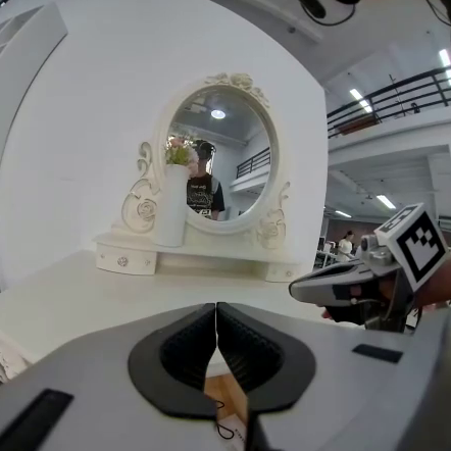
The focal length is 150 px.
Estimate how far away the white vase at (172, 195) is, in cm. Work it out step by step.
Real size ~ 23.5 cm
Edge pixels: (166, 246), (177, 165)
Size in pixels = sqrt((177 - 166)**2 + (246 - 165)**2) = 82 px
Depth = focal length * real size / size in pixels = 150 * 23.5 / 82 = 43.0 cm
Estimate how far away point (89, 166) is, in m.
0.43
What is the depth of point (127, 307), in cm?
25.5
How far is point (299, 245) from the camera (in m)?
0.72
